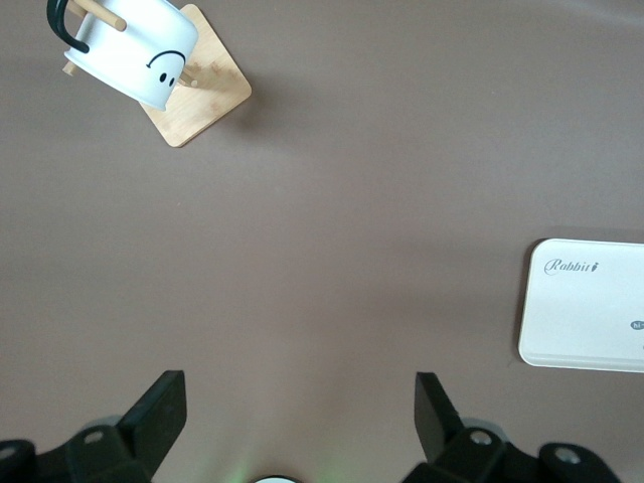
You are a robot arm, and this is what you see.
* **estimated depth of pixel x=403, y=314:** 0.664 metres
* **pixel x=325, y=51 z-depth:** 0.604 metres
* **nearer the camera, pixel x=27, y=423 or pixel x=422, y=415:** pixel x=422, y=415
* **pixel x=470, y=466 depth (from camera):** 0.095 metres
